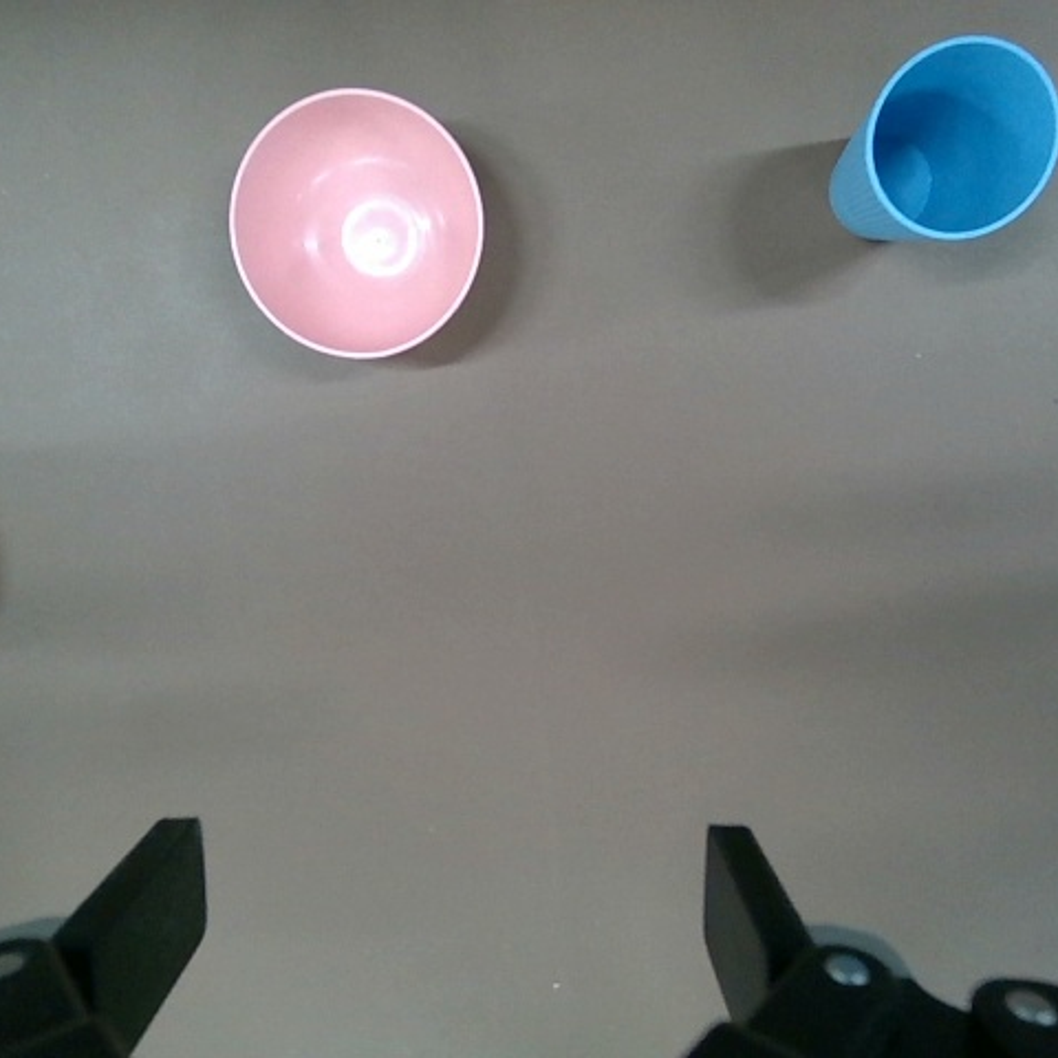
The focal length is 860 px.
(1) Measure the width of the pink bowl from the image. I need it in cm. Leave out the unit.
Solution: 13.4
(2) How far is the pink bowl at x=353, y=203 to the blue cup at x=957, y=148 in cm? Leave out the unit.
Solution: 32.3
